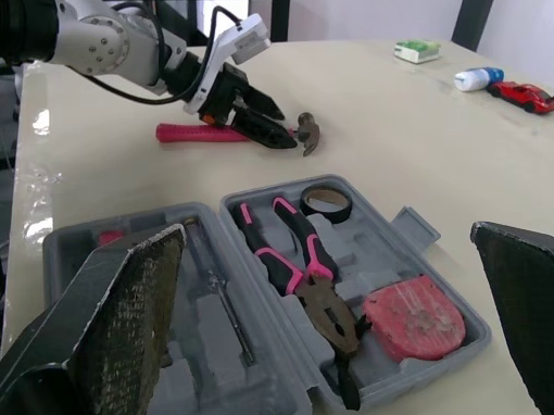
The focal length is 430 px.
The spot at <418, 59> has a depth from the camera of 73.5 centimetres.
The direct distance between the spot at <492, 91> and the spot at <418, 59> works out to 15.2 centimetres.
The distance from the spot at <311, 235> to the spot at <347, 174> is 12.9 centimetres.
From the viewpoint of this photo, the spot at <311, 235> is 32.1 centimetres away.
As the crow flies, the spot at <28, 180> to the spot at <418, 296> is 35.4 centimetres.
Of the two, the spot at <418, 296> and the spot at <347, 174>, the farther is the spot at <347, 174>.
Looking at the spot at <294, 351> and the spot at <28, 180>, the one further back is the spot at <28, 180>.
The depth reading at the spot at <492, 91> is 63.6 centimetres.
